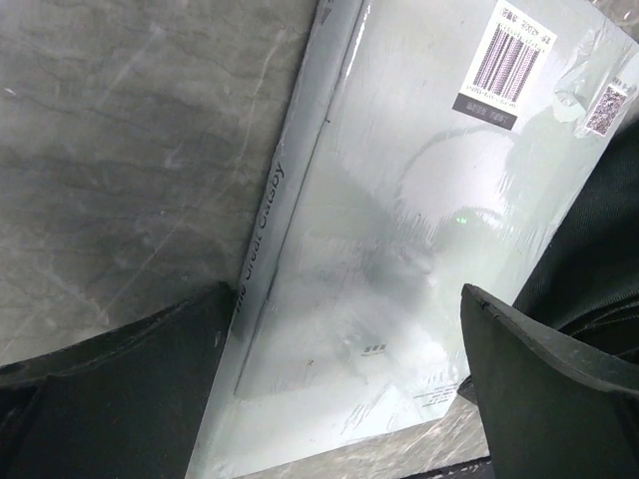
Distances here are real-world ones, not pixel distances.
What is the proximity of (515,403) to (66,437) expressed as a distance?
86 mm

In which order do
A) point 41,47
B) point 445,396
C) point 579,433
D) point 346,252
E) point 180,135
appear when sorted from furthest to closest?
point 445,396
point 346,252
point 180,135
point 41,47
point 579,433

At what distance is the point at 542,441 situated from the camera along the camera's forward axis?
0.254ft

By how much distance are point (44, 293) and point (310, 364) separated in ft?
0.295

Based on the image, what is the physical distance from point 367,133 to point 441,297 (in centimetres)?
9.0

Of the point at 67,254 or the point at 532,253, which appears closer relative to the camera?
the point at 67,254

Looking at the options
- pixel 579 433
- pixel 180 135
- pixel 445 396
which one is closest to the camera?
pixel 579 433

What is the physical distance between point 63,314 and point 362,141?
0.335 feet

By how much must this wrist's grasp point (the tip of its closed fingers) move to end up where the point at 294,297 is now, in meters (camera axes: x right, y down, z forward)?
(-0.016, 0.001, -0.003)

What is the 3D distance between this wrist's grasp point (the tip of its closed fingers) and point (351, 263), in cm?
1.1

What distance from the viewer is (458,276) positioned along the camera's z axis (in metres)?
0.182

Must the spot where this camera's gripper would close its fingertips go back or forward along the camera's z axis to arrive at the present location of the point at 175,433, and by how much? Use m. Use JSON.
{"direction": "back", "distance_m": 0.037}

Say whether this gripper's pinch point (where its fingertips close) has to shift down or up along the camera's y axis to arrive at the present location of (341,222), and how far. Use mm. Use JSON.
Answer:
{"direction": "up", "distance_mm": 24}

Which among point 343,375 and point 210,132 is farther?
point 343,375

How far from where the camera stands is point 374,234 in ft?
0.483

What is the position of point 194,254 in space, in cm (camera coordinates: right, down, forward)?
(-4.0, 0.5, 14.3)

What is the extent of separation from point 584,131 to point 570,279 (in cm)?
9.2

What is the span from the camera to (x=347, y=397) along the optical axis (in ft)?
0.627

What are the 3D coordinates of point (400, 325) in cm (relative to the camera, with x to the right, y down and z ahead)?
(3.5, 3.7, 18.1)

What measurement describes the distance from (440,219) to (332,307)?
52 mm

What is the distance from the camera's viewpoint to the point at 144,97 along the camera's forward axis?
112mm

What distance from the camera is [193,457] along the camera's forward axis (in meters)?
0.172

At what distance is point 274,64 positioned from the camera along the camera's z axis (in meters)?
0.122

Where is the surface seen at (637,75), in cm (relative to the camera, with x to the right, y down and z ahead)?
(13.7, -7.1, 17.2)

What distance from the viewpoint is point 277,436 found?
0.599 ft

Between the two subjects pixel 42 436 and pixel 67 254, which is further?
pixel 67 254

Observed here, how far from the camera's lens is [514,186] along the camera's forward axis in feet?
0.552
